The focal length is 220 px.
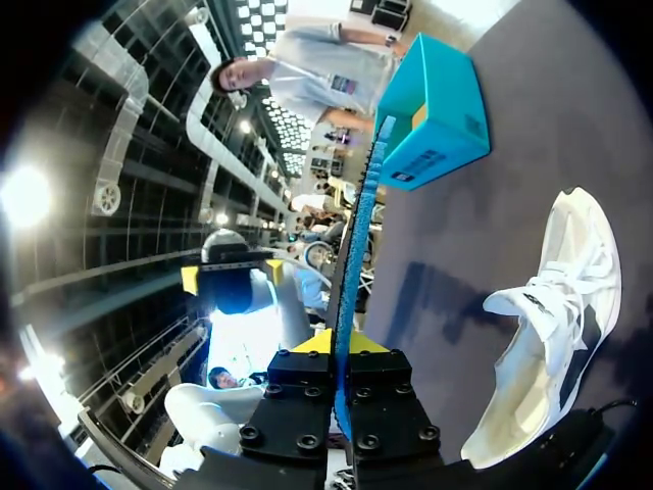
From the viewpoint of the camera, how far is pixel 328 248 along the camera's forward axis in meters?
3.24

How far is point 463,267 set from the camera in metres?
0.35

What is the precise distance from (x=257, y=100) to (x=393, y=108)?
26.799 ft

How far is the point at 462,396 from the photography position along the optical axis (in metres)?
0.26

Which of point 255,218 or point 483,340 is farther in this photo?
point 255,218

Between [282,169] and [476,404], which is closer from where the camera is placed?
[476,404]

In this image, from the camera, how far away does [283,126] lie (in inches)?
272.95

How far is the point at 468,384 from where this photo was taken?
0.26m

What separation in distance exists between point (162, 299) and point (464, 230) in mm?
6471

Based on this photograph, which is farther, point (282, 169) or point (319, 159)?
point (282, 169)

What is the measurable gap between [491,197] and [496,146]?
9.7cm

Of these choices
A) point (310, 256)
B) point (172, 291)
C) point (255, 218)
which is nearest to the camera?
point (310, 256)

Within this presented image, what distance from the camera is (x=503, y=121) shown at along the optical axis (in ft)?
0.79

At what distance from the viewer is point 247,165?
7.16m

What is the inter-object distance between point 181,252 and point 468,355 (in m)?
6.74

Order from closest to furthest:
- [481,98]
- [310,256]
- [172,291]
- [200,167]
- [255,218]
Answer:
[481,98] < [310,256] < [172,291] < [200,167] < [255,218]

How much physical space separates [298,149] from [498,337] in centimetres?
831.4

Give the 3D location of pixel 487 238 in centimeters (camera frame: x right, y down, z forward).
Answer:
(24.4, -2.1, 29.7)

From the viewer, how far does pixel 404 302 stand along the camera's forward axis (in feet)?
1.86

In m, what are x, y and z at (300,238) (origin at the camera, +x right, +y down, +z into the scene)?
(-0.675, -0.211, 3.555)

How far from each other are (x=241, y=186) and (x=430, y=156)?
8130 mm

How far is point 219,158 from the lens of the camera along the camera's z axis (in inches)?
218.62

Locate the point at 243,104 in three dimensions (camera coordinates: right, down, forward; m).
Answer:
(-3.347, -5.028, 5.558)
